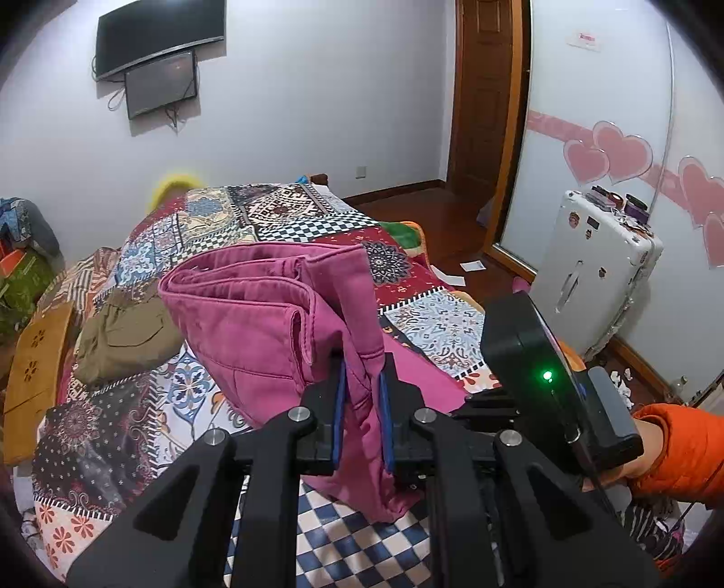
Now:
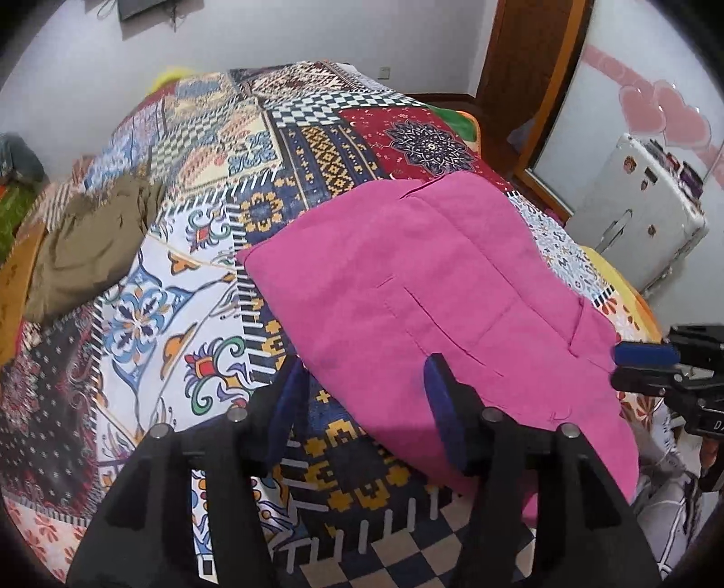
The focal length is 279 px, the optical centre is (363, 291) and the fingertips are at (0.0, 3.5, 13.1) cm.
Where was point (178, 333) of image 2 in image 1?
[220, 390]
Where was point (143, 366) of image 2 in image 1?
[196, 409]
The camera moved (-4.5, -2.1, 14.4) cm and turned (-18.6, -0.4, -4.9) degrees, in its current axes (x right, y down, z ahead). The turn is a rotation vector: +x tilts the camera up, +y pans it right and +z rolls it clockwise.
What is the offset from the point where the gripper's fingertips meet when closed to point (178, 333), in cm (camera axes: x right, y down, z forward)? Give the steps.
Same point in image 1: (220, 390)
Lens distortion: too large to triangulate
Depth ≈ 15.4 cm
Right of the camera ≈ -12.3 cm
Down from the camera ≈ 2.8 cm
Offset = (right, down, depth) − fingertips = (-12.3, 2.8, 15.4) − (0.0, 3.5, 13.1) = (-12.3, -0.7, 2.3) cm
If I closed now, would that point be between the fingertips? no
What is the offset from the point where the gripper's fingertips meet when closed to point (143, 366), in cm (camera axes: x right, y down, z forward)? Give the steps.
Same point in image 1: (196, 409)
Lens distortion: too large to triangulate
Depth ≈ 14.2 cm
Right of the camera ≈ -15.1 cm
Down from the camera ≈ 5.1 cm
Offset = (right, down, depth) − fingertips = (-15.1, 5.1, 14.2) − (0.0, 3.5, 13.1) = (-15.1, 1.6, 1.1) cm
If I closed now, would that point be between the fingertips? no
